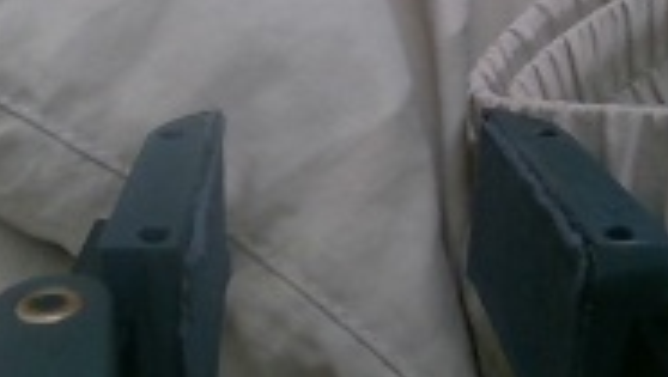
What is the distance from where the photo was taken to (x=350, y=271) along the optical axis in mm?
100

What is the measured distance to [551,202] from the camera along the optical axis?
0.081 metres

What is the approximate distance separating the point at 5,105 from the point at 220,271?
0.037 metres

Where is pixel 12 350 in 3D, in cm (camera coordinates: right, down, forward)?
(-2.6, 1.3, 6.2)

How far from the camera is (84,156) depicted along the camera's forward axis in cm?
9.8

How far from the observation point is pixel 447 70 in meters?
0.128

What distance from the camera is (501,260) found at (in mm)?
91

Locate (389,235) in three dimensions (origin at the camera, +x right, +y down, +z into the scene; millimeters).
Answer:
(7, 6, 103)

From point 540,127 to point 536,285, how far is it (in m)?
0.024

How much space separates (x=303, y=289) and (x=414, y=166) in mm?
24

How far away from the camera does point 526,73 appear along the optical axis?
0.135m

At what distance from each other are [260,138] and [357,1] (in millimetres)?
35

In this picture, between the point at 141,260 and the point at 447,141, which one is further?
the point at 447,141

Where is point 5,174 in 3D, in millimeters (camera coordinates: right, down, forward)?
(-43, -2, 100)

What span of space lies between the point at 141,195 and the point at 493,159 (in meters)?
0.042

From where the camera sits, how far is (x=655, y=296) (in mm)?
74

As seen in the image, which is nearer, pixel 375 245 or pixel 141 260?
pixel 141 260

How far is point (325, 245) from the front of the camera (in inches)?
3.95

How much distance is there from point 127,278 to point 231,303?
28 millimetres

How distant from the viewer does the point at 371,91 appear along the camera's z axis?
0.373ft
